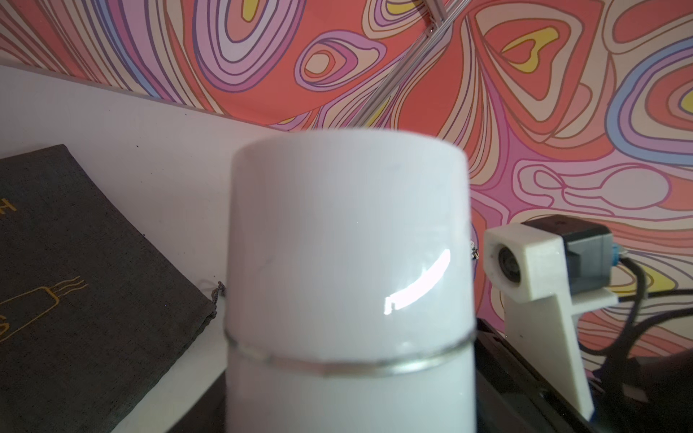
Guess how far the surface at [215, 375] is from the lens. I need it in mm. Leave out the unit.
87
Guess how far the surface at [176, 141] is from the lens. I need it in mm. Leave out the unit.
405
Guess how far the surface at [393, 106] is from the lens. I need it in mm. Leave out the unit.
797
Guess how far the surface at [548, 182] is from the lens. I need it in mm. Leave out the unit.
581
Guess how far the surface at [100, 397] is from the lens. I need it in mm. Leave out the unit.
204
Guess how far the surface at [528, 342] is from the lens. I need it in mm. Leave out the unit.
143
